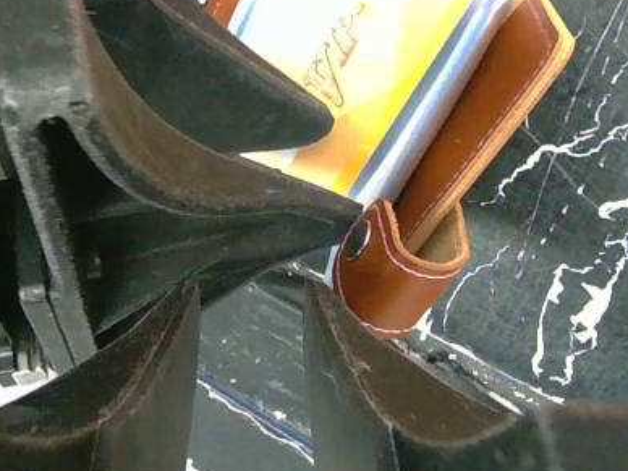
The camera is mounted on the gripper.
> depth check: the surface at column 177, row 83 beyond the surface at column 611, row 138? True or false?
false
> distance from the surface at column 611, row 138 to the surface at column 225, row 4 in centimetres? Answer in a sentence.
It's about 12.6 cm.
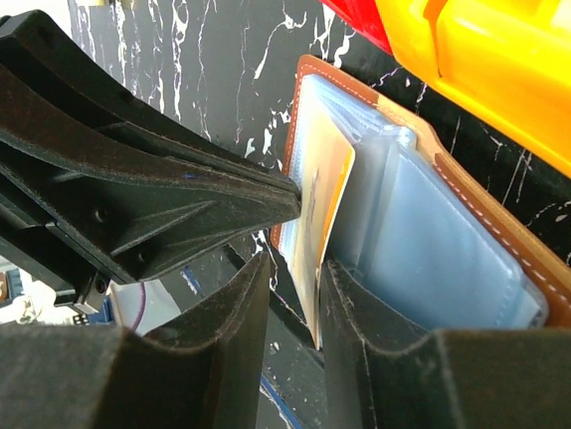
> depth check: the surface at column 258, row 105 beyond the surface at column 31, row 237? True or false?
true
> distance from the surface at column 232, row 163 to the surface at column 200, row 161 in centimetres? Answer in a sentence.
It's about 1.3 cm.
